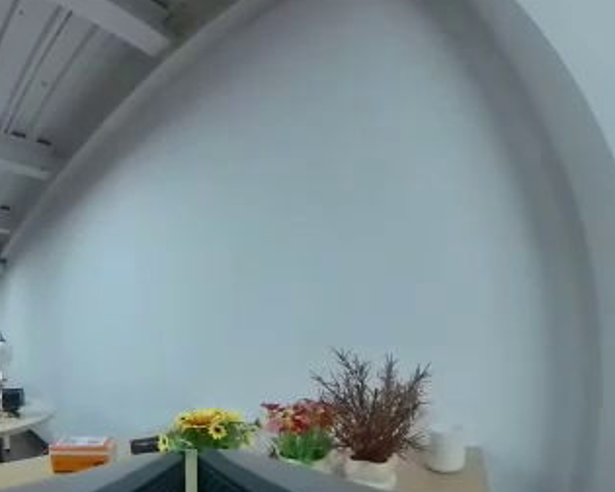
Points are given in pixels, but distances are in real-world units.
Measured point to point, the spot at pixel (79,137) and the spot at pixel (131,71) are 2.5 feet apart.
Comparing how far the spot at pixel (82,325) and the spot at pixel (303,178) are from the camera, the nearer is the spot at pixel (303,178).
The camera is separated from the spot at pixel (131,71) by 5.4 feet.
